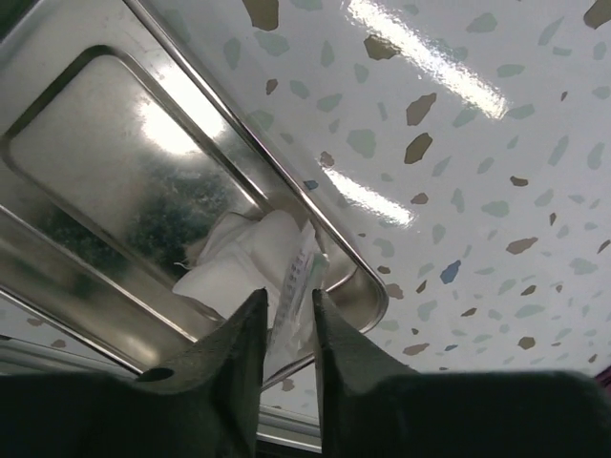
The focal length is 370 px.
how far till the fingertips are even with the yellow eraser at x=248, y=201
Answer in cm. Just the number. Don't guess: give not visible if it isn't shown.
not visible
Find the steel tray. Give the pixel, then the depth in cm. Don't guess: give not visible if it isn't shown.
x=375, y=303, 22.4 cm
